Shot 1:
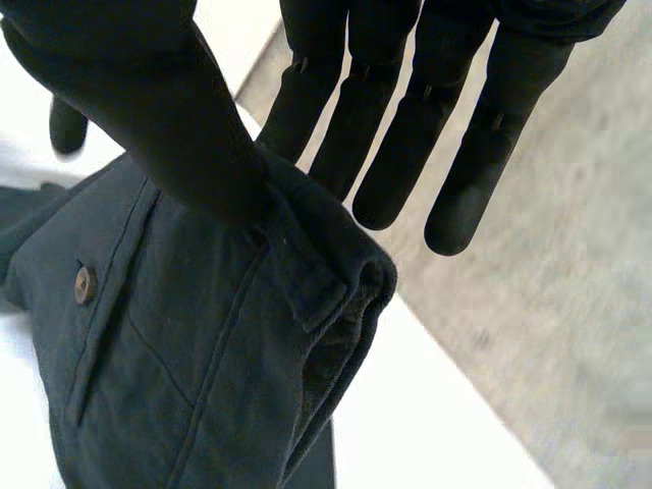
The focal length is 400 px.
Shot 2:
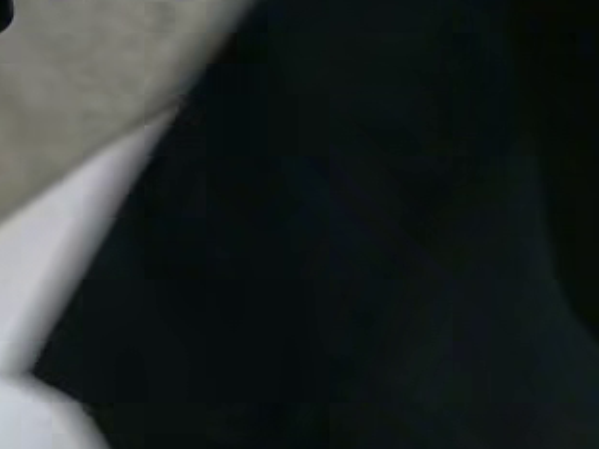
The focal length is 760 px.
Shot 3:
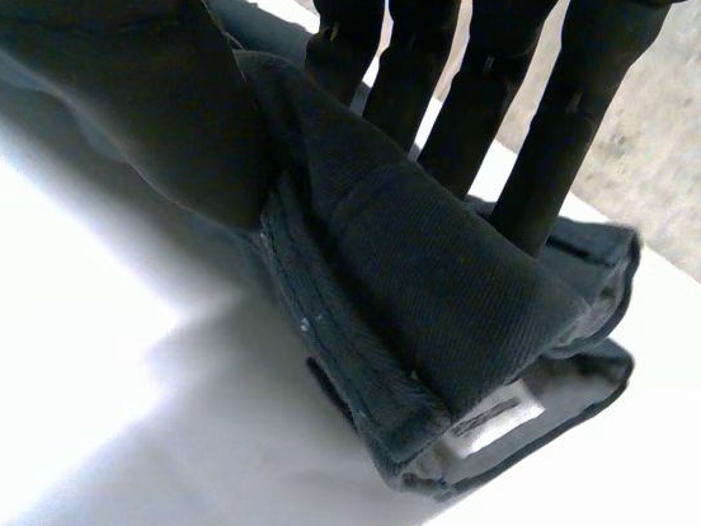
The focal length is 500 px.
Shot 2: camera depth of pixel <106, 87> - 65 cm
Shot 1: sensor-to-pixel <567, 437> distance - 60 cm
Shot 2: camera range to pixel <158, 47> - 68 cm
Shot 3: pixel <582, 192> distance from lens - 57 cm
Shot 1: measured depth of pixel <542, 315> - 62 cm
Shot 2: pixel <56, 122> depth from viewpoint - 63 cm
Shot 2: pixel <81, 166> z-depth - 64 cm
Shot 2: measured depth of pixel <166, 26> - 69 cm
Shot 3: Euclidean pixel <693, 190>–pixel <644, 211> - 5 cm
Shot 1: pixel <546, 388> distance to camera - 62 cm
